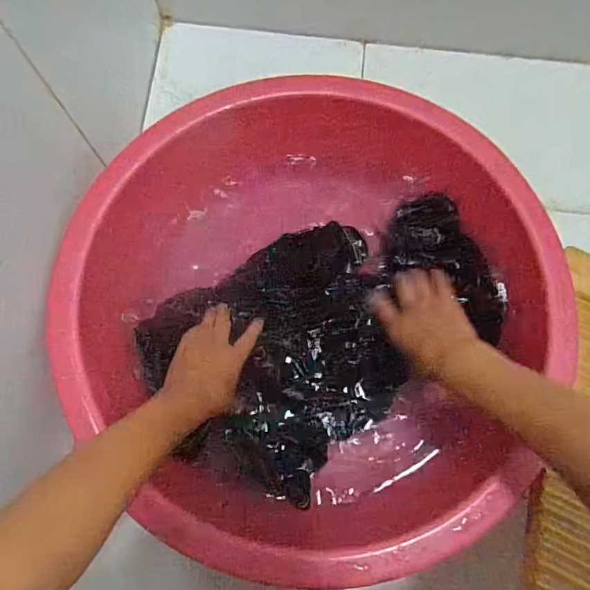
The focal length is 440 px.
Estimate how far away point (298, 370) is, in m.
0.496
